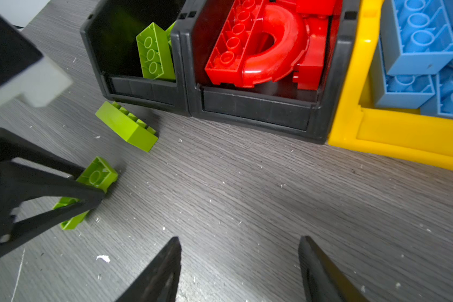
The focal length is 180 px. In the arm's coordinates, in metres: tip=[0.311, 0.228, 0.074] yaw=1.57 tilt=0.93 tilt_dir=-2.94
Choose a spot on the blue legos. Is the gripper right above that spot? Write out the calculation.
Blue legos: at (442, 49)
Going straight down, the gripper lands at: (260, 239)
Gap right in the picture ≈ 0.138 m
Gap up in the picture ≈ 0.108 m
Picture right, in the arm's axes = (cos(yaw), sin(yaw)) = (cos(1.57), sin(1.57)) = (0.001, 1.000)
Picture up, in the arm's axes = (-sin(yaw), cos(yaw)) = (-1.000, 0.001)
Move = gap right * picture right + gap up * picture up = 0.138 * (0.001, 1.000) + 0.108 * (-1.000, 0.001) = (-0.108, 0.138) m
Goal = tip + move = (0.311, 0.228) + (-0.108, 0.138) = (0.203, 0.366) m
Length of the move = sqrt((-0.108)^2 + 0.138^2) = 0.175 m
Lined up (within 0.02 m)? 0.175 >= 0.02, so no
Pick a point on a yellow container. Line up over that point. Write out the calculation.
Yellow container: at (413, 143)
Going straight down, the gripper lands at: (260, 239)
Gap right in the picture ≈ 0.107 m
Gap up in the picture ≈ 0.051 m
Picture right, in the arm's axes = (cos(yaw), sin(yaw)) = (cos(1.57), sin(1.57)) = (0.001, 1.000)
Picture up, in the arm's axes = (-sin(yaw), cos(yaw)) = (-1.000, 0.001)
Move = gap right * picture right + gap up * picture up = 0.107 * (0.001, 1.000) + 0.051 * (-1.000, 0.001) = (-0.051, 0.107) m
Goal = tip + move = (0.311, 0.228) + (-0.051, 0.107) = (0.260, 0.335) m
Length of the move = sqrt((-0.051)^2 + 0.107^2) = 0.119 m
Already lined up (within 0.02 m)? 0.119 >= 0.02, so no
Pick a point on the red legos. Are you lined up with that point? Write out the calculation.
Red legos: at (260, 42)
Going straight down, the gripper lands at: (260, 239)
Gap right in the picture ≈ 0.016 m
Gap up in the picture ≈ 0.158 m
Picture right, in the arm's axes = (cos(yaw), sin(yaw)) = (cos(1.57), sin(1.57)) = (0.001, 1.000)
Picture up, in the arm's axes = (-sin(yaw), cos(yaw)) = (-1.000, 0.001)
Move = gap right * picture right + gap up * picture up = 0.016 * (0.001, 1.000) + 0.158 * (-1.000, 0.001) = (-0.158, 0.016) m
Goal = tip + move = (0.311, 0.228) + (-0.158, 0.016) = (0.153, 0.244) m
Length of the move = sqrt((-0.158)^2 + 0.016^2) = 0.159 m
Lined up (within 0.02 m)? 0.159 >= 0.02, so no
